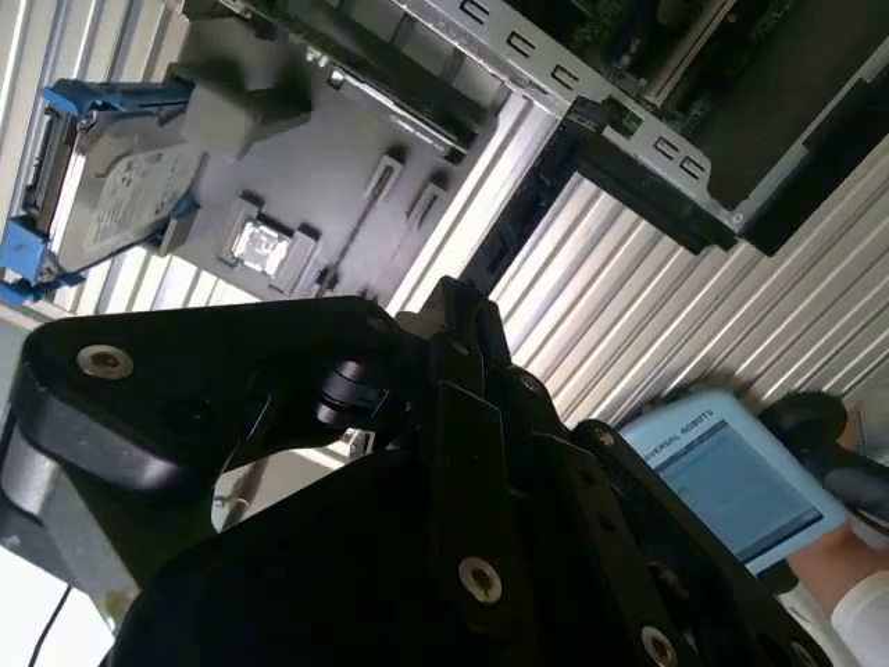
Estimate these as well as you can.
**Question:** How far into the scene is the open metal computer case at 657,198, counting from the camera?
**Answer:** As far as I can tell, the open metal computer case at 657,198 is 0.26 m from the camera.

